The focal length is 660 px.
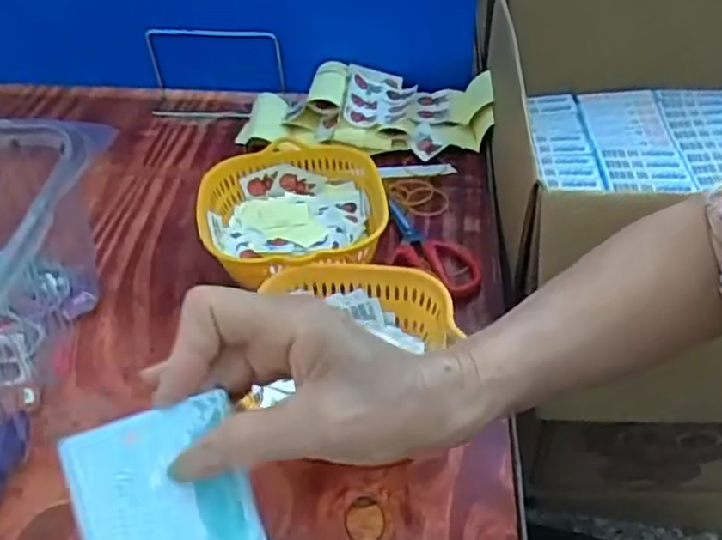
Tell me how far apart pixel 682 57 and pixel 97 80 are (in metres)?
0.75

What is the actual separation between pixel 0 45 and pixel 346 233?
1.808 feet

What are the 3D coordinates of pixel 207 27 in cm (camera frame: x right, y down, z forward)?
(-16.2, -26.0, 74.0)

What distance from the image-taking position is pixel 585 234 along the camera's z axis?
469 millimetres

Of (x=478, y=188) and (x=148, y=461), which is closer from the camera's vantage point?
(x=148, y=461)

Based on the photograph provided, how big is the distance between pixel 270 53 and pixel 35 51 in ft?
0.94

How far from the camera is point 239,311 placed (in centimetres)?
25.8

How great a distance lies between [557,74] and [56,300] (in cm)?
61.3

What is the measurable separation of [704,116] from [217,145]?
55.4 centimetres

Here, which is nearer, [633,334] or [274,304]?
[274,304]

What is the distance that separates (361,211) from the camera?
1.905ft

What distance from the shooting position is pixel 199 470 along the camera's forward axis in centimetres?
25.8

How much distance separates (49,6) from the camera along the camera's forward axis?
0.76 meters

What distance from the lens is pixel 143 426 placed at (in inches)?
9.95

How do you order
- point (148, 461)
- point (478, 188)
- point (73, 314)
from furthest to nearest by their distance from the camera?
point (478, 188) → point (73, 314) → point (148, 461)

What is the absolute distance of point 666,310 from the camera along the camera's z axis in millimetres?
334

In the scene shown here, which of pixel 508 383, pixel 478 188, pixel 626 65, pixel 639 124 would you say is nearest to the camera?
pixel 508 383

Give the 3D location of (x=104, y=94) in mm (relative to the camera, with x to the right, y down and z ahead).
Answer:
(-305, -208, 832)

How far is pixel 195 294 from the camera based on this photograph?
0.26 m

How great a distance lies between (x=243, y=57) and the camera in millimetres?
797

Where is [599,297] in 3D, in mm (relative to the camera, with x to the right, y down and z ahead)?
(120, 14, 326)

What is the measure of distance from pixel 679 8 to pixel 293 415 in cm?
78.6

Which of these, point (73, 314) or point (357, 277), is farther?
point (73, 314)
